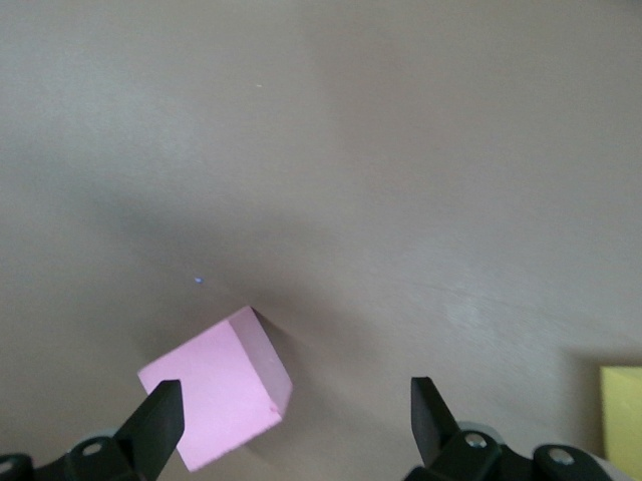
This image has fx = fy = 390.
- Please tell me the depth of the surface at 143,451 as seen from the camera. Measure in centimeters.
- 11.6 centimeters.
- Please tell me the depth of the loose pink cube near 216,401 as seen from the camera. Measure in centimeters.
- 21.4 centimeters.
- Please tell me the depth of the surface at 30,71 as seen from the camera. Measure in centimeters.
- 29.0 centimeters.
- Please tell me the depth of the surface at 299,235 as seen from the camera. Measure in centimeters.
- 27.6 centimeters.
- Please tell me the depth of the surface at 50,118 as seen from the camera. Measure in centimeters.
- 28.8 centimeters.
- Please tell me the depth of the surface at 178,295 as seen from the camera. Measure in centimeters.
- 27.7 centimeters.
